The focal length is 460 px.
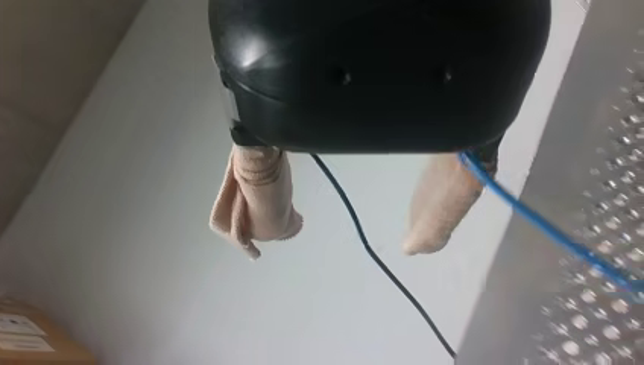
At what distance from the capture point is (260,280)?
1.307 metres

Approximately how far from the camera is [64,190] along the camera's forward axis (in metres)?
1.896

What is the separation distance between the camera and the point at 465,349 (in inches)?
14.13

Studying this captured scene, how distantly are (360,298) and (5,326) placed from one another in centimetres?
101.9

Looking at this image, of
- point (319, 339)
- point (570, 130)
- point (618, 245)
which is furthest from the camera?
point (319, 339)

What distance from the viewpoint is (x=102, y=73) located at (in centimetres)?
214.6

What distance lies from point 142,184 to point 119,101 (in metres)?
0.518

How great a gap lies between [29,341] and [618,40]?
1.502 meters

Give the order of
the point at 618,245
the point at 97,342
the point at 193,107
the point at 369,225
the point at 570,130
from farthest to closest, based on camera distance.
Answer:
the point at 193,107
the point at 97,342
the point at 369,225
the point at 570,130
the point at 618,245

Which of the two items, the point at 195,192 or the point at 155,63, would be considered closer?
the point at 195,192

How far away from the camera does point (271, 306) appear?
4.140ft

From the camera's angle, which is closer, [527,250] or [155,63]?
[527,250]

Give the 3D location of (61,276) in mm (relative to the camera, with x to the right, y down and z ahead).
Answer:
(-959, 285, 1671)

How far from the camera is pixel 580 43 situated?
1.387ft

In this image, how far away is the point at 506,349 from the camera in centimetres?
34.7

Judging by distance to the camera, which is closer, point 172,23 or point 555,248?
point 555,248

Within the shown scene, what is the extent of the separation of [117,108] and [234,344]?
123.3cm

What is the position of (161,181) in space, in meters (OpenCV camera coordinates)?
(-0.590, -0.054, 1.647)

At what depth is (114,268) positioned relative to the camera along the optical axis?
5.134 ft

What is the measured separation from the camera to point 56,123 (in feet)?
6.732

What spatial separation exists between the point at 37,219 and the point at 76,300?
529 mm

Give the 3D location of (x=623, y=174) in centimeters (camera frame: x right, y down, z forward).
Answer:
(23.1, -1.8, 36.1)

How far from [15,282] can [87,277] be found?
15.87 inches
